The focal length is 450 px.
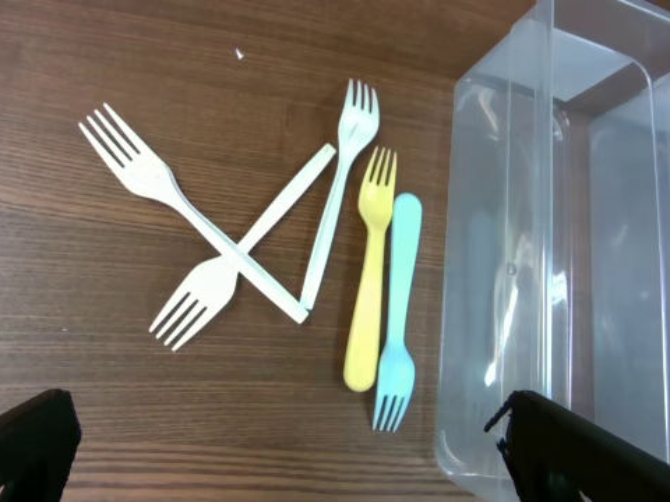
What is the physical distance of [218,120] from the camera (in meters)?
0.285

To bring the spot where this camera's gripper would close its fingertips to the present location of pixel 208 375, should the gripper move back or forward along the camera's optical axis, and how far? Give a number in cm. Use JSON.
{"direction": "forward", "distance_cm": 16.1}

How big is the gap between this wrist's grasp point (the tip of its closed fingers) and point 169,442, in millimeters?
183

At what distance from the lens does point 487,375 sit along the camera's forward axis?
0.283 meters

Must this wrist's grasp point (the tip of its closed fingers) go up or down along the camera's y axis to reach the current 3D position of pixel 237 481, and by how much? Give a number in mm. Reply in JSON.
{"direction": "down", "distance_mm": 97}

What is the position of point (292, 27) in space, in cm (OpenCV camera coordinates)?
(-3.1, -15.8, 31.8)

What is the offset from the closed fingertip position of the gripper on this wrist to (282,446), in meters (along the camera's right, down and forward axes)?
(-0.021, 0.082, 0.170)

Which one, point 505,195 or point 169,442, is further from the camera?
point 505,195

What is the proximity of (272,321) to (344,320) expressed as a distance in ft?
0.154

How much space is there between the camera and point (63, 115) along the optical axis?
250 millimetres

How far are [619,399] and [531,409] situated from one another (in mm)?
330

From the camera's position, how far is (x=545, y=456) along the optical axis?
85 mm

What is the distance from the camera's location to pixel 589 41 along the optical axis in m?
0.319

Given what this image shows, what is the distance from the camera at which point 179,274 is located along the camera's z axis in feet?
0.850

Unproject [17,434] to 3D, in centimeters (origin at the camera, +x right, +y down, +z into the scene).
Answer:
(-5.4, 3.1, 7.1)

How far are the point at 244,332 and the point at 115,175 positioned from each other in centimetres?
12.1

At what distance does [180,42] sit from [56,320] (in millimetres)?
188

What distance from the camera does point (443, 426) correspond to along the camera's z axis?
1.003ft

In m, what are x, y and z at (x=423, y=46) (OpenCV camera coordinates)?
(0.068, -0.158, 0.357)

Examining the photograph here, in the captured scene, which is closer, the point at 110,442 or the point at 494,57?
the point at 110,442

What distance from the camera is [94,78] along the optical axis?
0.260 meters

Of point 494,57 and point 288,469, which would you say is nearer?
point 288,469

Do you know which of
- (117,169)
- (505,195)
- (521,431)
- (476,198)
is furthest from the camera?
(476,198)

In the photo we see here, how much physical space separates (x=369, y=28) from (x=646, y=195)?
24.4cm

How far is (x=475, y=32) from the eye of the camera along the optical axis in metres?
0.381

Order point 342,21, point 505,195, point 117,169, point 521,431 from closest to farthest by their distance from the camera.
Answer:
1. point 521,431
2. point 117,169
3. point 505,195
4. point 342,21

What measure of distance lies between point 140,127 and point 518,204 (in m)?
0.227
